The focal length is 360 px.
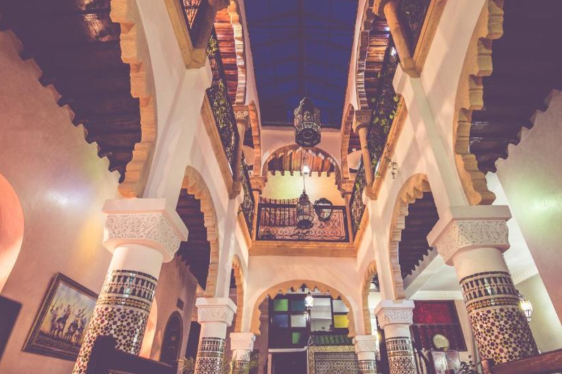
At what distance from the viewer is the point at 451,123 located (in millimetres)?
3614

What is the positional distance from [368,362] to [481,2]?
272 inches

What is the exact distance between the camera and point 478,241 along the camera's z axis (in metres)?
3.16

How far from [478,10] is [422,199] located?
12.3 feet

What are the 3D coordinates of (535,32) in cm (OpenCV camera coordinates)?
(287, -175, 391)

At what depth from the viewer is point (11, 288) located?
450 cm

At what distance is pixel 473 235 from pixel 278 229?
721cm

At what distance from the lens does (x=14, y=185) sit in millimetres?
4462

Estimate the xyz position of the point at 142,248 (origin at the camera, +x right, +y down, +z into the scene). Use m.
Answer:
(-1.20, 0.54, 3.20)

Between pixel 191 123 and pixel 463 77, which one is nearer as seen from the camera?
pixel 463 77

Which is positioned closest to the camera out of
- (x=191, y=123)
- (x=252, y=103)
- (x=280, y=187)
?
(x=191, y=123)

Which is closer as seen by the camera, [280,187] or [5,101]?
[5,101]

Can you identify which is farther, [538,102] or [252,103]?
[252,103]

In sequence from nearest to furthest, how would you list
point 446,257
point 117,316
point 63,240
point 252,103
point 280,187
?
1. point 117,316
2. point 446,257
3. point 63,240
4. point 252,103
5. point 280,187

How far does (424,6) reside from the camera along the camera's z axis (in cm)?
407

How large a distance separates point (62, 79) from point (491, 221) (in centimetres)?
541

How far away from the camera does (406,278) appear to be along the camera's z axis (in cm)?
988

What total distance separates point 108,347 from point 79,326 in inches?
210

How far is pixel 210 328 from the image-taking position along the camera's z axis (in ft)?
18.7

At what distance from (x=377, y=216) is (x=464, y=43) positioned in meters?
3.88

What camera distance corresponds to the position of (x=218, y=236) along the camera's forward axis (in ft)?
19.6

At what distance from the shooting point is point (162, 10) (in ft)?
12.5

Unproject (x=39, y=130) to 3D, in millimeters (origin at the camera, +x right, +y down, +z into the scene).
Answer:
(-3162, -743, 4830)
